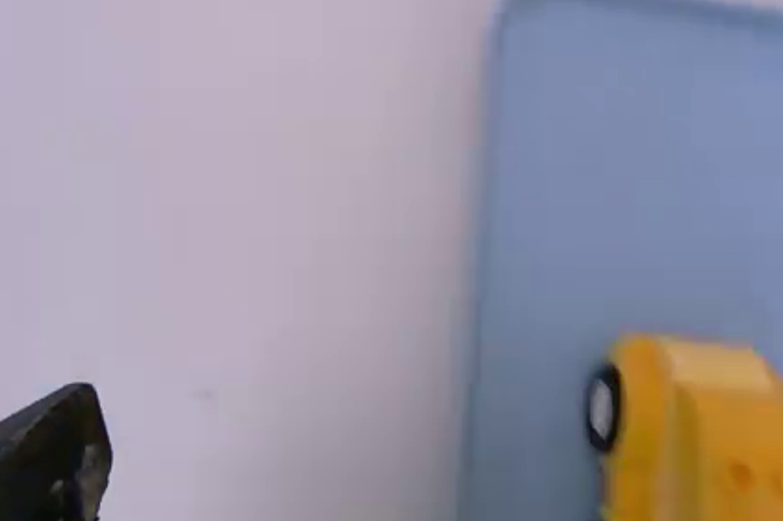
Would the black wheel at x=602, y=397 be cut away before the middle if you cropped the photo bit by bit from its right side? Yes.
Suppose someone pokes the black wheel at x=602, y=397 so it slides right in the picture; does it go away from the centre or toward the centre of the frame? Away from the centre.
